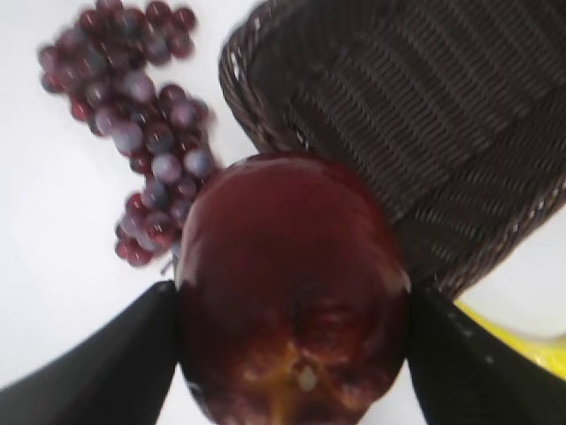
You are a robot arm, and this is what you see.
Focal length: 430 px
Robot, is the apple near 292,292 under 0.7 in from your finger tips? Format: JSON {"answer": false}
